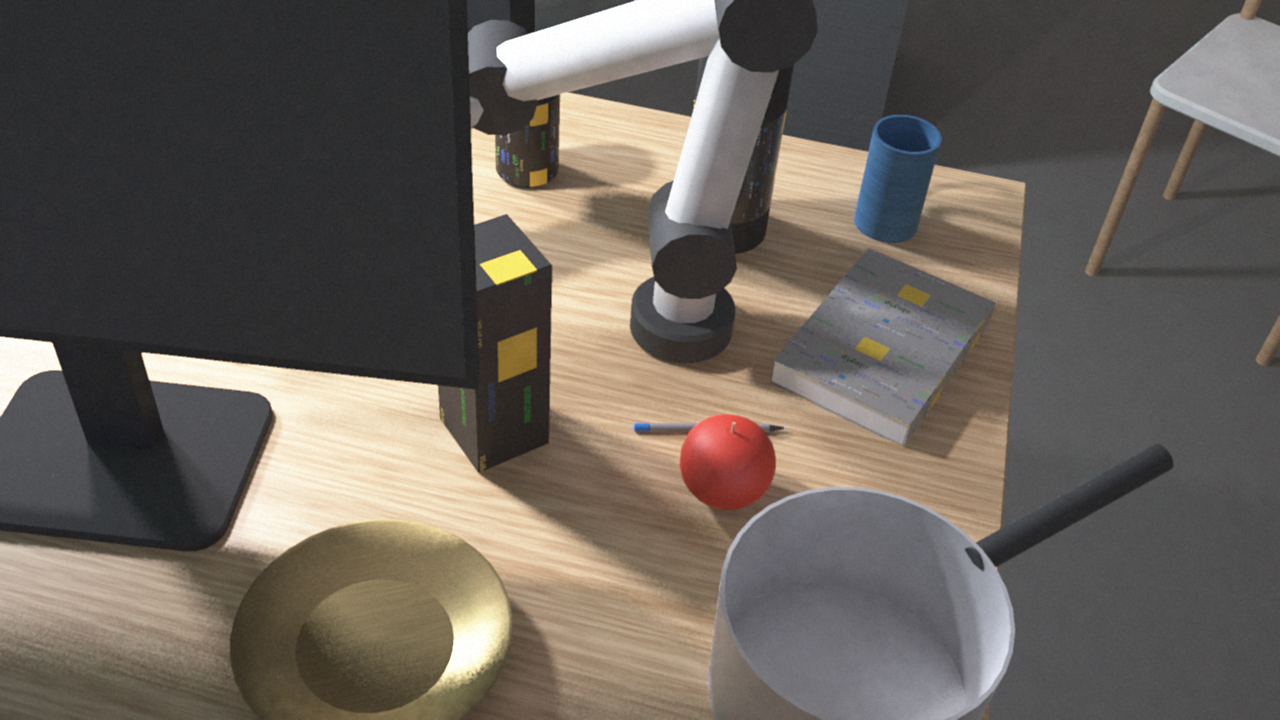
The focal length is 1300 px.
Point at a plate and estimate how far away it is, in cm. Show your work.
Pixel: (372, 627)
Edges: (234, 619), (512, 619)
Apparent size = 512 - 234 = 278 px
True size ≈ 20.2 cm
Distance = focal length * true size / apparent size = 1300 * 20.2 / 278 = 94.5 cm
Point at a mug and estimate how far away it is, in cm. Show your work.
Pixel: (896, 178)
Edges: (880, 241), (912, 116)
Apparent size = sqrt((912 - 880)^2 + (241 - 116)^2) = 129 px
True size ≈ 13.0 cm
Distance = focal length * true size / apparent size = 1300 * 13.0 / 129 = 131.0 cm
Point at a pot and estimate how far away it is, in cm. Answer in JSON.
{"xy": [878, 603], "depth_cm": 101.7}
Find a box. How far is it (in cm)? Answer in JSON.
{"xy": [506, 351], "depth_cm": 101.2}
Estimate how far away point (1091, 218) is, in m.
2.905
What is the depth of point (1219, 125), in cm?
239.5
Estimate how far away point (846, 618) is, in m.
1.005
